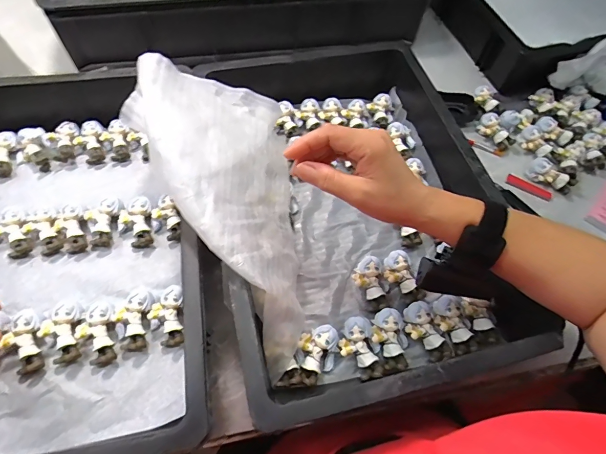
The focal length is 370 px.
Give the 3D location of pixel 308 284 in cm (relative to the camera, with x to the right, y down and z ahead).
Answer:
(0.6, 6.8, 43.6)

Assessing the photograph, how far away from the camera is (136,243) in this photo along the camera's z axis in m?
0.438

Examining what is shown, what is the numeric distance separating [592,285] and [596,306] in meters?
0.019

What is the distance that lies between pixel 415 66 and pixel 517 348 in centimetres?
37.0

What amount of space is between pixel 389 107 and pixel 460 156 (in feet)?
0.524

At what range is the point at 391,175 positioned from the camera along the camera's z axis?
0.308 meters

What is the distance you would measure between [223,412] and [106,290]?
7.51 inches

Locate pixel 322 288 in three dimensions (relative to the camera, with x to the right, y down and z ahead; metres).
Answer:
(0.023, 0.073, 0.433)

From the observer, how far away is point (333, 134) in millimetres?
303

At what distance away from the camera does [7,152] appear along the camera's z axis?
0.482m

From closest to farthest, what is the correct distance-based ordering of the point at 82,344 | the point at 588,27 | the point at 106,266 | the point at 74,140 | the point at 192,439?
the point at 192,439
the point at 82,344
the point at 106,266
the point at 74,140
the point at 588,27

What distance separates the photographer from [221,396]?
37.5 centimetres

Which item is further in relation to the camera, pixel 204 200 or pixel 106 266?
pixel 106 266

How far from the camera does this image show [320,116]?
54.4cm

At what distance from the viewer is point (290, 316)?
1.213 feet

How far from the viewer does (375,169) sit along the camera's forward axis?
0.305 m

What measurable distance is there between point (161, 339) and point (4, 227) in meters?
0.227

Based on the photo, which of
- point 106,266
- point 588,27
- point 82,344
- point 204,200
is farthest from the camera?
point 588,27

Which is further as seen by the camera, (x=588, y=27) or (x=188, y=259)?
(x=588, y=27)

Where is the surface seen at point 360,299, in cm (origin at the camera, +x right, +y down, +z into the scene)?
(6.7, 8.5, 42.8)

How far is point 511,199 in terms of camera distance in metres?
0.492

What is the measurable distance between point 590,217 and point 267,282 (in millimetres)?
424

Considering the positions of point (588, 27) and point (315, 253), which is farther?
point (588, 27)
